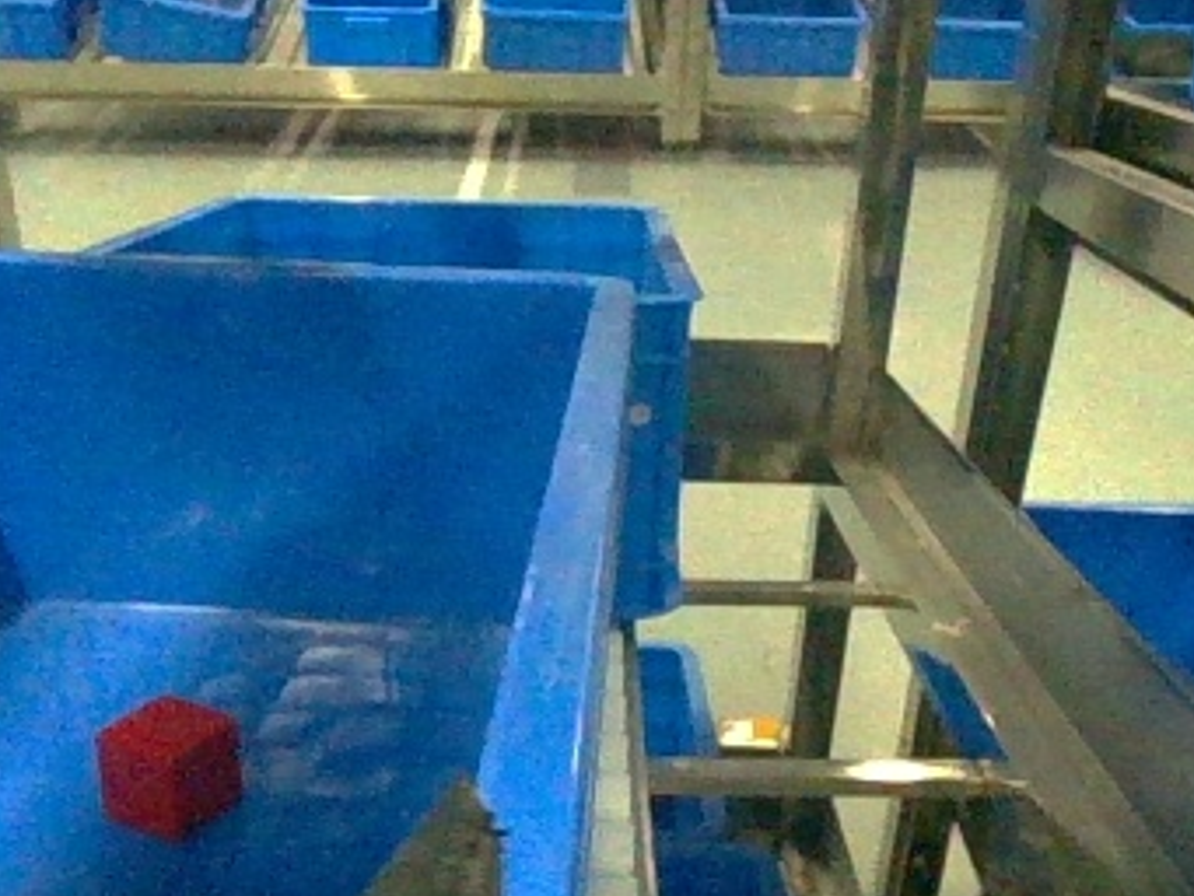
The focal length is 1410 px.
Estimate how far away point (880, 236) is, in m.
1.009
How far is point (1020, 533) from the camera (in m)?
0.736
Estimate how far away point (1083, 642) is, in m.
0.642
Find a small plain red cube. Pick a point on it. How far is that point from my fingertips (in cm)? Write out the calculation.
Where the fingertips would meet: pixel (731, 835), depth ≈ 10.1 cm
Small plain red cube: pixel (169, 764), depth ≈ 48.7 cm
Forward = object depth − fingertip depth = 48.7 − 10.1 = 38.6 cm
Right of the fingertips ≈ -16.1 cm
Down from the fingertips ≈ 6.3 cm
Total distance = √(forward² + right² + down²) = √(38.6² + (-16.1)² + 6.3²) = 42.3 cm
